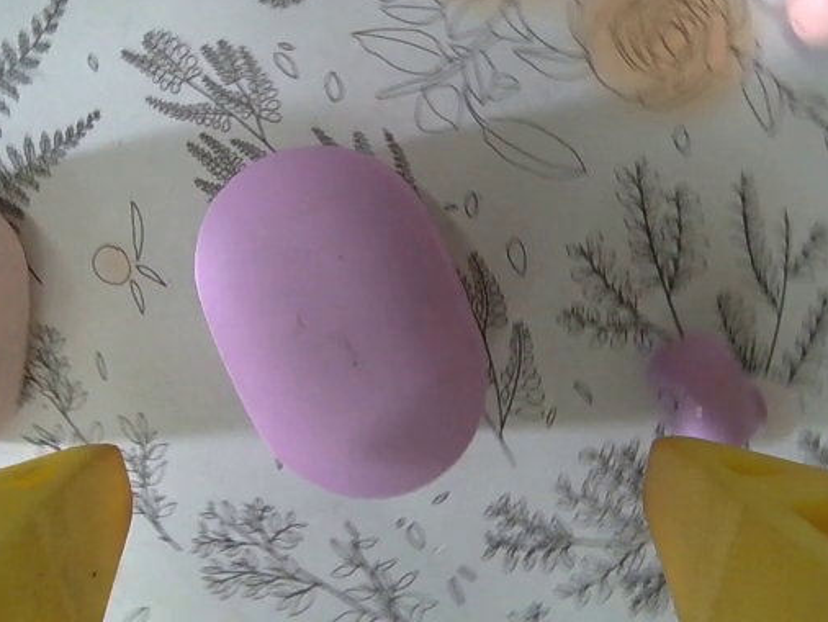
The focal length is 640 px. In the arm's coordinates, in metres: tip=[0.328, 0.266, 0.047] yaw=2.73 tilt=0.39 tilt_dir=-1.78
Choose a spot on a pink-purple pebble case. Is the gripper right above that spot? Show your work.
Pink-purple pebble case: at (341, 320)
Where the gripper would land: (391, 449)
Gap right in the image ≈ -0.007 m
Gap up in the image ≈ 0.022 m
Image right, in the arm's axes = (cos(yaw), sin(yaw)) = (cos(2.73), sin(2.73)) = (-0.916, 0.400)
Image up, in the arm's axes = (-sin(yaw), cos(yaw)) = (-0.400, -0.916)
Move = gap right × image right + gap up × image up = -0.007 × (-0.916, 0.400) + 0.022 × (-0.400, -0.916) = (-0.002, -0.023) m
Target = tip + move = (0.328, 0.266) + (-0.002, -0.023) = (0.326, 0.243) m
Length of the move = √((-0.002)² + (-0.023)²) = 0.023 m
Lined up (within 0.02 m)? 0.023 ≥ 0.02, so no
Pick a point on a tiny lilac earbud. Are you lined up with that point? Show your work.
Tiny lilac earbud: at (702, 387)
Where the gripper would land: (391, 449)
Gap right in the image ≈ 0.052 m
Gap up in the image ≈ 0.008 m
Image right, in the arm's axes = (cos(yaw), sin(yaw)) = (cos(2.73), sin(2.73)) = (-0.916, 0.400)
Image up, in the arm's axes = (-sin(yaw), cos(yaw)) = (-0.400, -0.916)
Move = gap right × image right + gap up × image up = 0.052 × (-0.916, 0.400) + 0.008 × (-0.400, -0.916) = (-0.051, 0.013) m
Target = tip + move = (0.328, 0.266) + (-0.051, 0.013) = (0.277, 0.279) m
Length of the move = √((-0.051)² + 0.013²) = 0.053 m
Lined up (within 0.02 m)? 0.053 ≥ 0.02, so no
